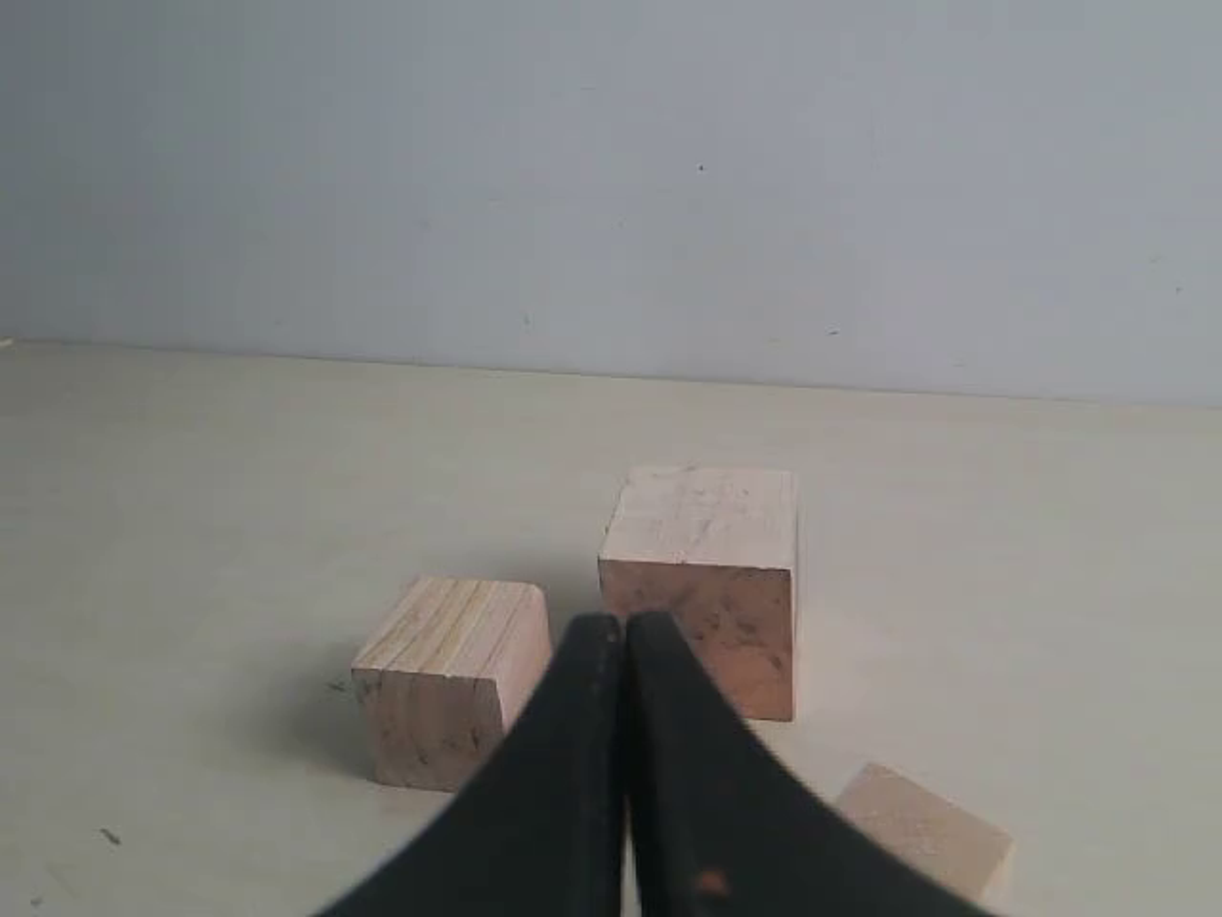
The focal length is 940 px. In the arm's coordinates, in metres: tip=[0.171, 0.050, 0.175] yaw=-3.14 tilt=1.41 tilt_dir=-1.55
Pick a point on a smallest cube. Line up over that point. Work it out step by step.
Smallest cube: pixel (923, 830)
Where the gripper would land: below the picture
Error right in the picture ≈ 0.083 m
Error up in the picture ≈ 0.101 m
Picture right, in the arm's axes = (cos(yaw), sin(yaw)) = (cos(-3.14), sin(-3.14)) = (-1.000, -0.002)
Picture up, in the arm's axes = (-sin(yaw), cos(yaw)) = (0.002, -1.000)
Move = error right × picture right + error up × picture up = 0.083 × (-1.000, -0.002) + 0.101 × (0.002, -1.000) = (-0.083, -0.101) m
New position = tip + move = (0.171, 0.050) + (-0.083, -0.101) = (0.088, -0.051) m
Length of the move = √((-0.083)² + (-0.101)²) = 0.131 m
Lined up before moving (within 0.02 m)? 0.131 ≥ 0.02, so no
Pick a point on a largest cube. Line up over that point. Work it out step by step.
Largest cube: pixel (701, 583)
Where the gripper would land: below the picture
Error right in the picture ≈ 0.026 m
Error up in the picture ≈ 0.207 m
Picture right, in the arm's axes = (cos(yaw), sin(yaw)) = (cos(-3.14), sin(-3.14)) = (-1.000, -0.002)
Picture up, in the arm's axes = (-sin(yaw), cos(yaw)) = (0.002, -1.000)
Move = error right × picture right + error up × picture up = 0.026 × (-1.000, -0.002) + 0.207 × (0.002, -1.000) = (-0.026, -0.207) m
New position = tip + move = (0.171, 0.050) + (-0.026, -0.207) = (0.145, -0.157) m
Length of the move = √((-0.026)² + (-0.207)²) = 0.209 m
Lined up before moving (within 0.02 m)? 0.209 ≥ 0.02, so no
